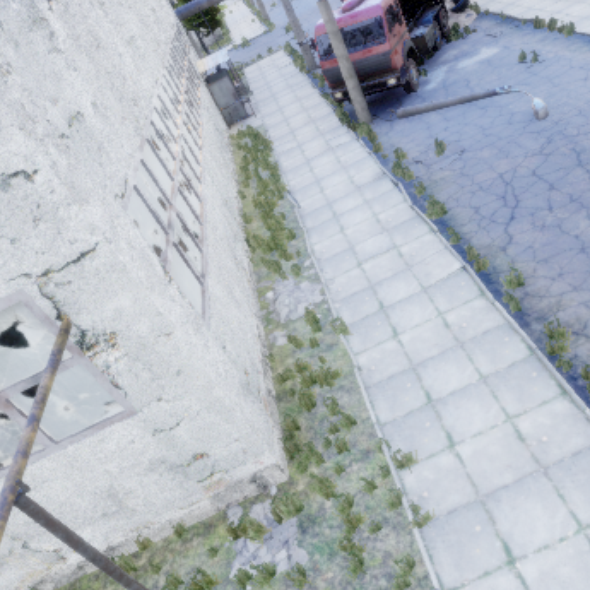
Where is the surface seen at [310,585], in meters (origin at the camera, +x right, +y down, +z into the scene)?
(0.26, 4.21, 8.10)

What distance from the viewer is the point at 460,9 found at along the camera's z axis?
85.5 feet

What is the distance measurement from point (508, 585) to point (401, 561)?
4.55 ft

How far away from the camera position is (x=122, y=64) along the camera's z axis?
1195 cm

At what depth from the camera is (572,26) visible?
61.9 ft

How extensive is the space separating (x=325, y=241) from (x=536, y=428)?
840cm

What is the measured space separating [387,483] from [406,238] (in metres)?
6.81

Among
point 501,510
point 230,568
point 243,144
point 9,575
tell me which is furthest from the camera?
point 243,144

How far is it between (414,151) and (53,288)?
1309 cm

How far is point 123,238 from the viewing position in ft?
24.4

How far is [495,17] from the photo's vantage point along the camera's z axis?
79.2ft

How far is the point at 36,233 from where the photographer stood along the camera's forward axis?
669 centimetres

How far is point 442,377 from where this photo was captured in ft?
32.4

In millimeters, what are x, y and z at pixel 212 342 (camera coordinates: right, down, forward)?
(-1286, 763, 9065)

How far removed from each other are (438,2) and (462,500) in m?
23.8

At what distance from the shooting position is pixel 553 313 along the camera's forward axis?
32.1 ft

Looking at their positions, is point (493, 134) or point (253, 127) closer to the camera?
point (493, 134)

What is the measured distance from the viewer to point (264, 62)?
1449 inches

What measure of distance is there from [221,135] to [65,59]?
50.1ft

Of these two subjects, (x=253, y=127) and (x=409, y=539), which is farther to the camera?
(x=253, y=127)

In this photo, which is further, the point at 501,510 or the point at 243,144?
the point at 243,144

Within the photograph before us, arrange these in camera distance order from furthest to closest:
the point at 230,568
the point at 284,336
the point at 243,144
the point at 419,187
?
the point at 243,144 → the point at 419,187 → the point at 284,336 → the point at 230,568

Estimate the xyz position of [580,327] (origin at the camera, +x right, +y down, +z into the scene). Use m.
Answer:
(5.08, 0.57, 9.30)
